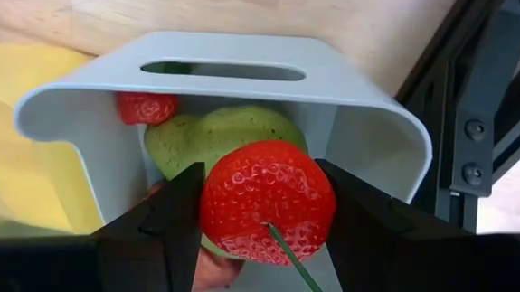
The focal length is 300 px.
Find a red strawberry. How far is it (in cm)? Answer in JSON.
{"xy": [265, 202], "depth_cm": 7.9}
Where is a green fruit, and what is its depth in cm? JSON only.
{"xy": [220, 134], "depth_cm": 13.8}
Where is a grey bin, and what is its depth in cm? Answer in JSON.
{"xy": [220, 52], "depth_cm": 12.8}
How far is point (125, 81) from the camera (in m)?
0.09
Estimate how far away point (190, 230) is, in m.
0.08
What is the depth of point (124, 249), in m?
0.04
